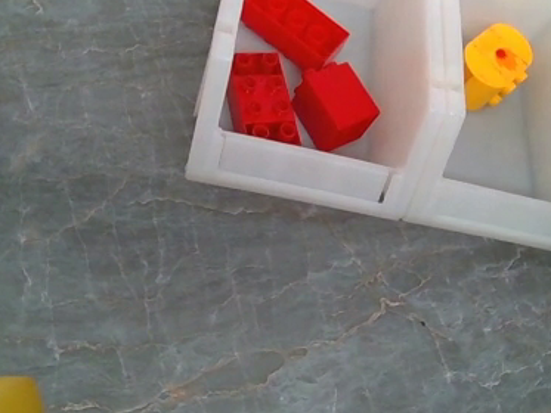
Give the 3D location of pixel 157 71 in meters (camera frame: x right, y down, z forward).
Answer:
(-0.070, -0.080, 0.346)

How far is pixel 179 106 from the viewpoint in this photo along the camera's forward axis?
341mm

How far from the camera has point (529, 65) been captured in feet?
1.328

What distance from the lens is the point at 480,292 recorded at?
34.7 centimetres

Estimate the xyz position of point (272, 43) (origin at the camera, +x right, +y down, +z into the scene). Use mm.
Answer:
(-2, -103, 366)

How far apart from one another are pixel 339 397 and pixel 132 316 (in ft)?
0.371

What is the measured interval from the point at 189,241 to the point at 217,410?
87 mm

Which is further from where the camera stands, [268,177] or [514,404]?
[514,404]

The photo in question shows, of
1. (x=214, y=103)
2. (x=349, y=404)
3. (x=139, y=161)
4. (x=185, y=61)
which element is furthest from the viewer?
(x=185, y=61)

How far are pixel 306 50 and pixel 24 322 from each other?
0.709 ft

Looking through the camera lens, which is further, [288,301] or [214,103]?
[288,301]

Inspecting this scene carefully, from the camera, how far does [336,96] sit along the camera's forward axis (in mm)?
333

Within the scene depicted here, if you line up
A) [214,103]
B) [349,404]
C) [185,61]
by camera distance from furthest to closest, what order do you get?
1. [185,61]
2. [349,404]
3. [214,103]

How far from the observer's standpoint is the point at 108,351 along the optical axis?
282mm

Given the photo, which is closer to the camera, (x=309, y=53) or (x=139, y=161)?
(x=139, y=161)

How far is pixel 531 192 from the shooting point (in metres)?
0.383

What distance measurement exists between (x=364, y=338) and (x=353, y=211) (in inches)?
2.74

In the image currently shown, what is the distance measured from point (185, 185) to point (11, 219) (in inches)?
3.48

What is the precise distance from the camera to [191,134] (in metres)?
0.336

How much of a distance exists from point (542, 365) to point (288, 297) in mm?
161

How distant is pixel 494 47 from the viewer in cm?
38.0

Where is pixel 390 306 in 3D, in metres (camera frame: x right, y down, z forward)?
(0.066, 0.056, 0.328)

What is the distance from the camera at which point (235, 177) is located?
294 mm
